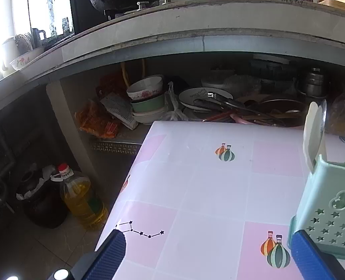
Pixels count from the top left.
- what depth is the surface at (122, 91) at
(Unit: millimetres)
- Somewhere near 957mm.
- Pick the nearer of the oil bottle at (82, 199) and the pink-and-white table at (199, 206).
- Should be the pink-and-white table.
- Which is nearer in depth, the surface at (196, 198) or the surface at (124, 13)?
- Going with the surface at (196, 198).
